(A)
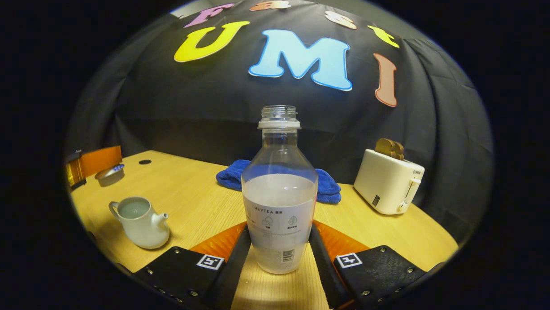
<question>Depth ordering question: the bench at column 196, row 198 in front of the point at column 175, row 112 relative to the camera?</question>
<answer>yes</answer>
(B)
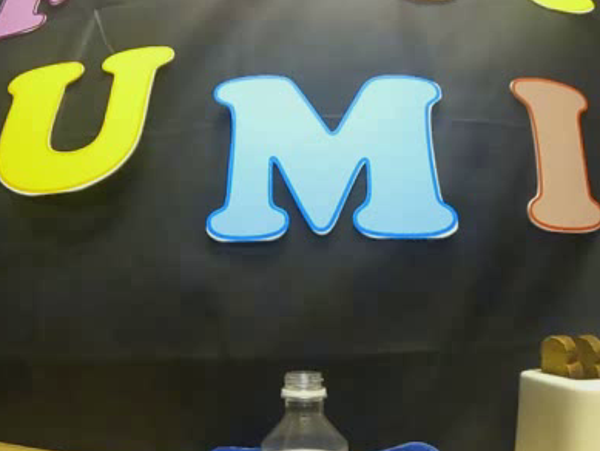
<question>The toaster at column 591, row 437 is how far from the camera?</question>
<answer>about 0.374 m</answer>
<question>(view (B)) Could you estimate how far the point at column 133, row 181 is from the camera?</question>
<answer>about 0.697 m</answer>
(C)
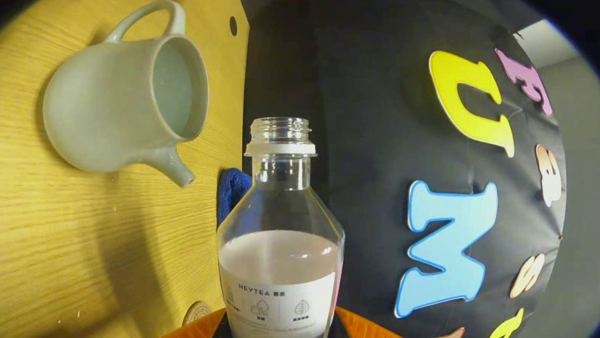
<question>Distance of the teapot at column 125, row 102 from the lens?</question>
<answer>about 0.064 m</answer>
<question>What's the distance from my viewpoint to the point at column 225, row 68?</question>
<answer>about 0.390 m</answer>
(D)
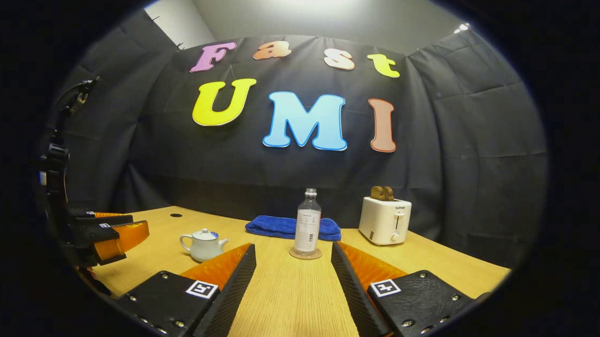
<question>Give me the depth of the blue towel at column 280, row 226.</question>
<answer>about 0.536 m</answer>
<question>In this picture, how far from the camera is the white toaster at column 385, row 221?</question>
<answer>about 0.441 m</answer>
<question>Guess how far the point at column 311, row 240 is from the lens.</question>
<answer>about 0.376 m</answer>
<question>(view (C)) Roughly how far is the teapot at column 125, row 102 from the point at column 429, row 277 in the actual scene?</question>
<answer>about 0.606 m</answer>
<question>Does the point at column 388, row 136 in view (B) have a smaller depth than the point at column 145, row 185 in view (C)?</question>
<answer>no</answer>
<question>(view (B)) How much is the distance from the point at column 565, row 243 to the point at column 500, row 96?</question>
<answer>about 0.292 m</answer>
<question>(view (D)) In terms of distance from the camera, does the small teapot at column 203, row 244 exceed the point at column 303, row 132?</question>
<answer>no</answer>
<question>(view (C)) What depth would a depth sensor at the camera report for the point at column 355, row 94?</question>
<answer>about 0.473 m</answer>
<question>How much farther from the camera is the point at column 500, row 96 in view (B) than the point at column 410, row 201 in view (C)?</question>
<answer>0.304 m</answer>
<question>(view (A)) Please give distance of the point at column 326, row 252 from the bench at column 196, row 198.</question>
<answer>about 0.281 m</answer>
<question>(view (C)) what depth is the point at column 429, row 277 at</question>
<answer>about 0.438 m</answer>
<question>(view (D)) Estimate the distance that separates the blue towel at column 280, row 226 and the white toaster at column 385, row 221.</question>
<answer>about 0.338 m</answer>
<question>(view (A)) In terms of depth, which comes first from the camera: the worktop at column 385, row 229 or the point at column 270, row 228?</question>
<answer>the point at column 270, row 228</answer>
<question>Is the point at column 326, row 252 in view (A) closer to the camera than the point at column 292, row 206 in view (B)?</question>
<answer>yes</answer>
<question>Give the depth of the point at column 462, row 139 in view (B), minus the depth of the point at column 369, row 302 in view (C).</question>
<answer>0.286 m</answer>
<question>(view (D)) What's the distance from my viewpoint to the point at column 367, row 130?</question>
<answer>about 0.715 m</answer>
